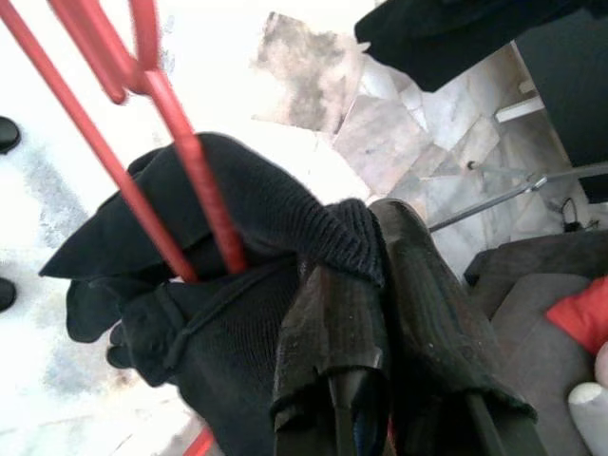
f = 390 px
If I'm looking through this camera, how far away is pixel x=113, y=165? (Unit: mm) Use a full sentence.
In camera coordinates, pixel x=113, y=165 has a depth of 161 millimetres.

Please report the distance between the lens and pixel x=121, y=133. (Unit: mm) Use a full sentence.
Seen from the camera, pixel x=121, y=133 lies at a depth of 771 millimetres.

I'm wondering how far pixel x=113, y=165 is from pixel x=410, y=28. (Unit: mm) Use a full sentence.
Between pixel x=410, y=28 and pixel x=113, y=165, the distance is 822 millimetres.

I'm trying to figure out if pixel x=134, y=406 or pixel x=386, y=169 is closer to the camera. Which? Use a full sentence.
Of pixel x=386, y=169 and pixel x=134, y=406, the one nearer the lens is pixel x=134, y=406.

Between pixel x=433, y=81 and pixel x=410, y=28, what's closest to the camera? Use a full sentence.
Measured from the camera, the closer of pixel x=433, y=81 and pixel x=410, y=28 is pixel x=410, y=28.

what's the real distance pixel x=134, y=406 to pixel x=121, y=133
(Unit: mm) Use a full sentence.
Taking depth into account, pixel x=134, y=406 and pixel x=121, y=133 are 537 millimetres apart.

